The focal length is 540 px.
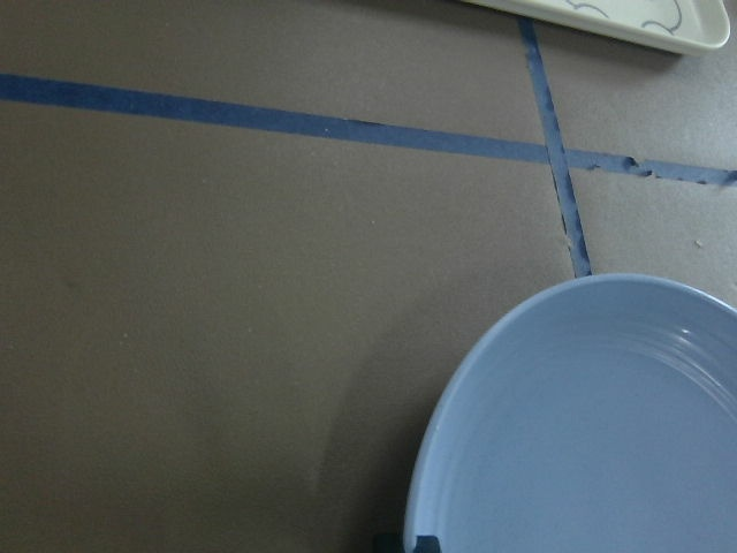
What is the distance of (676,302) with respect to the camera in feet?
0.728

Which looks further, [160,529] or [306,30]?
[306,30]

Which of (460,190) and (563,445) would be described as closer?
(563,445)

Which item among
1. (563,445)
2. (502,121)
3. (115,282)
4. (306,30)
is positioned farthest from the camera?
(502,121)

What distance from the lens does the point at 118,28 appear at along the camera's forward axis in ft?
0.746

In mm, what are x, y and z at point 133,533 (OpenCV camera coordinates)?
(-75, 81, 170)

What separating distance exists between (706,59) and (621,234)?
0.176 meters

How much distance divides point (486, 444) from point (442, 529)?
0.115 ft

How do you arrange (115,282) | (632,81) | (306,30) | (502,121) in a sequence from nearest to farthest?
(115,282) < (306,30) < (502,121) < (632,81)

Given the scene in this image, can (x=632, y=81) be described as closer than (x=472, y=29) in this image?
No

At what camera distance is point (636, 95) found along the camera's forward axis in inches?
12.84

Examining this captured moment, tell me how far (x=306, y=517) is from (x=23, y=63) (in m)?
0.205

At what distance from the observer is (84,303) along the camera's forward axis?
187mm

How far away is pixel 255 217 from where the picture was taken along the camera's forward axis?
0.220 m

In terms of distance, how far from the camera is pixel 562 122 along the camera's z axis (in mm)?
299

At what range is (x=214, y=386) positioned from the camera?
192 millimetres

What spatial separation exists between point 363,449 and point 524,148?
178 mm

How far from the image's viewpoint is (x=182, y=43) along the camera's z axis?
0.772 feet

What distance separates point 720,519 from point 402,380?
149 mm

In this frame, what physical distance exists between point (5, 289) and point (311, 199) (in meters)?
0.117

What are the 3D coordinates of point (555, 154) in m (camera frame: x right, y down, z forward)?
(0.101, -0.067, 0.289)

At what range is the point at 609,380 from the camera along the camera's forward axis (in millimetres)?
228

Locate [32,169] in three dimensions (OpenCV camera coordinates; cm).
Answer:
(-12.4, -4.0, 19.7)
